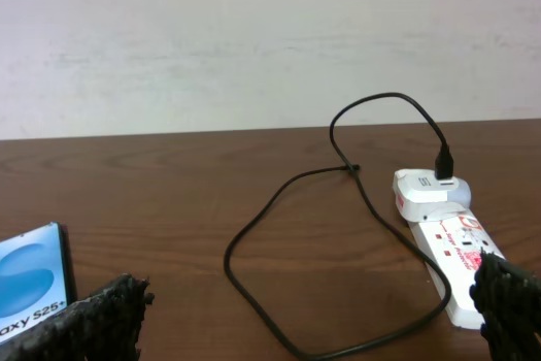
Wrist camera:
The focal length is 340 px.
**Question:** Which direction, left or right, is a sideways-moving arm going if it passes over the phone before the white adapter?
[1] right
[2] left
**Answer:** 1

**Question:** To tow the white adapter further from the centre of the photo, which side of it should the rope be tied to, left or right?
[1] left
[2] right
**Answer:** 2

